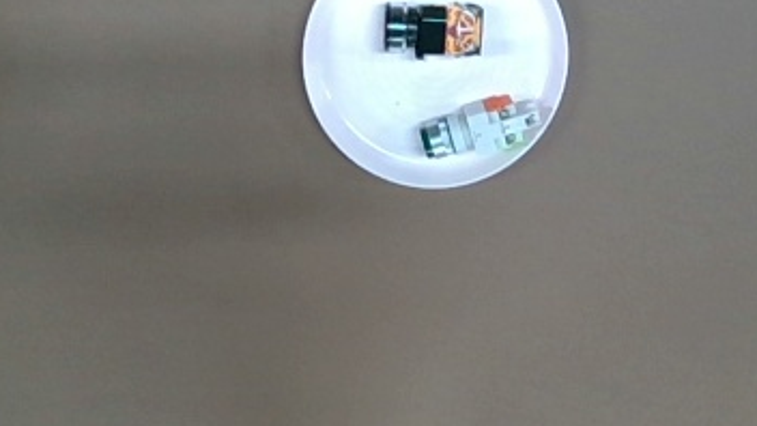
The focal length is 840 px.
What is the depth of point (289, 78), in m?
0.607
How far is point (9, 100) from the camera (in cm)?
61.9
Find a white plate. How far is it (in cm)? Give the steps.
Location: (368, 93)
Opposite edges: (304, 57), (566, 57)
Apparent size = 566 - 304 = 262 px
Real size: about 18.5 cm
Distance from the camera = focal length * real size / apparent size = 840 * 18.5 / 262 = 59.3 cm
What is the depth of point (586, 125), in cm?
60.9
